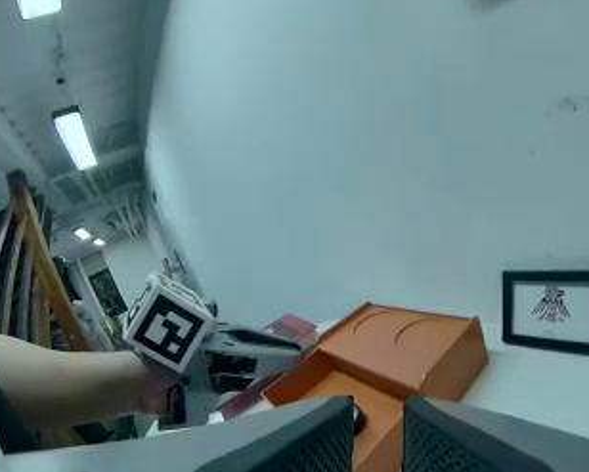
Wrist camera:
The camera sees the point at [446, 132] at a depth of 15 in.
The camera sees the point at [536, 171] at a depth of 11 in.
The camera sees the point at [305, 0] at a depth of 21 in.
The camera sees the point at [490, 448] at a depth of 2 in.
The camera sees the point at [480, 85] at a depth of 12 in.
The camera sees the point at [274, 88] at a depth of 28 in.
